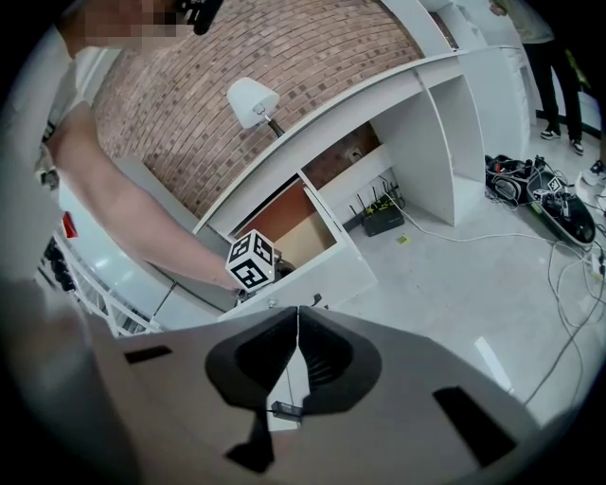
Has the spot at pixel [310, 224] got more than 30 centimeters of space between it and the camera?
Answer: yes
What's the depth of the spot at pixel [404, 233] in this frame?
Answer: 73.2 centimeters
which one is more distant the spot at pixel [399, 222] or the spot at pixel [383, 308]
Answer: the spot at pixel [399, 222]
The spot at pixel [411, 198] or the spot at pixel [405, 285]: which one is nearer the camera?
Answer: the spot at pixel [405, 285]
